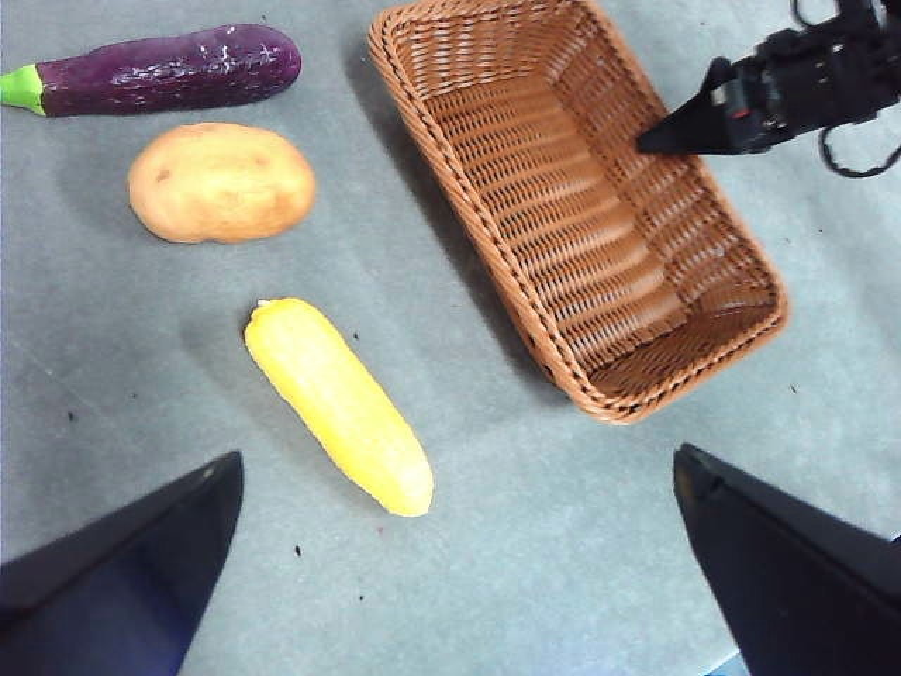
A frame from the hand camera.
Q1. If I poke the purple eggplant on its right side, will it slide toward the centre of the photo?
A1. no

Q2. Would rotating the camera to the left push the potato further from the centre of view?
A2. no

Q3. If this photo were printed as a transparency, would the woven basket @ <637, 285> appear on the right or left when viewed face-down?
A3. left

